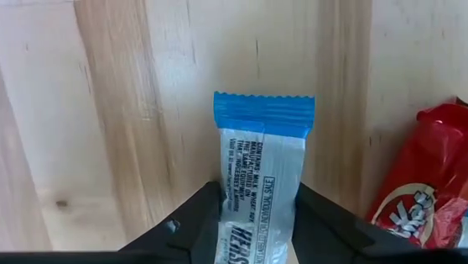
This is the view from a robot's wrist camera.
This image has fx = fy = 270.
To centre the red candy at pixel <431, 189> in a zoomed-in view, which direction should the view window pan, left or right?
Answer: Right.
If sunlight bounced off a mirror at the blue-and-white bar at pixel <255, 244> and landed on the red candy at pixel <431, 189>, which way in the frame would the reflected light travel, left or right?
Answer: Right.
